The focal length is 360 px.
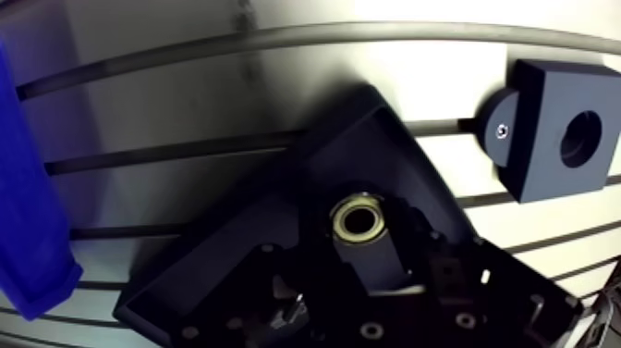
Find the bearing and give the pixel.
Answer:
[360,219]

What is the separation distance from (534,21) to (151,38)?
0.189m

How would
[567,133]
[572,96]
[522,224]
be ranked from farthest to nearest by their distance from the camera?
[522,224], [567,133], [572,96]

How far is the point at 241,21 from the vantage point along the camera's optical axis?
5.61 inches

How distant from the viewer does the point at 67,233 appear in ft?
0.632

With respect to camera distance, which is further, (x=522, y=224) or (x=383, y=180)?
(x=522, y=224)

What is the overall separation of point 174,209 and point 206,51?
0.090m

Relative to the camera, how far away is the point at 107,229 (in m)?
0.206

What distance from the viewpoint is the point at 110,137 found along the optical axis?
16.8 cm

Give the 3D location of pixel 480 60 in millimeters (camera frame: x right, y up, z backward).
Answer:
(90, 58, -152)

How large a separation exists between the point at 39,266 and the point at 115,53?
0.125m

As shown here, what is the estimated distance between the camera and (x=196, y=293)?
220mm

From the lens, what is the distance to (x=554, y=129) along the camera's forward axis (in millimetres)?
143

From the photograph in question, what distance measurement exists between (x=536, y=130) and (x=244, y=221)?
160 millimetres

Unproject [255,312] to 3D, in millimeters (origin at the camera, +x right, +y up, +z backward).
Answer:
(-14, -44, -111)

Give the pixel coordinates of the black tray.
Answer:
(232, 260)

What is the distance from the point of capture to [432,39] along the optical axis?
5.86 inches

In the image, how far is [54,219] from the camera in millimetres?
179

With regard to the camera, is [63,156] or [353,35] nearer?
[353,35]
